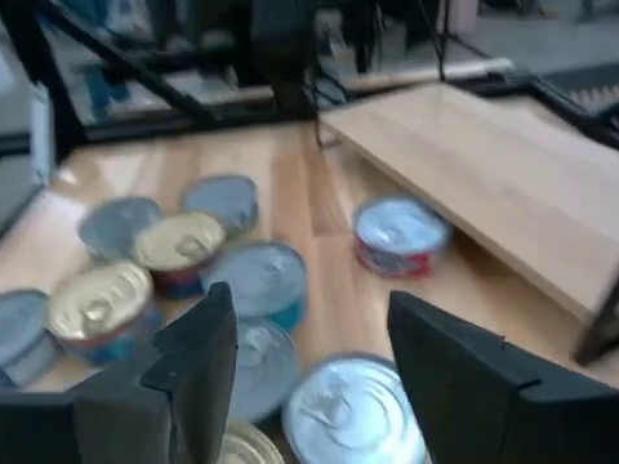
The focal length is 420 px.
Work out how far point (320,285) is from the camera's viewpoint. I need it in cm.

37.5 centimetres

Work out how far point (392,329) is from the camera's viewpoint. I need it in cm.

10.0 centimetres

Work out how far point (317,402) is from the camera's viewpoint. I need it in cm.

25.3 centimetres

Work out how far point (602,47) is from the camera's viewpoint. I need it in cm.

333.0 centimetres

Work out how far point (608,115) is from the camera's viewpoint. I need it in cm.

54.2 centimetres

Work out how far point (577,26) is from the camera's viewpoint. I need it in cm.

379.3 centimetres

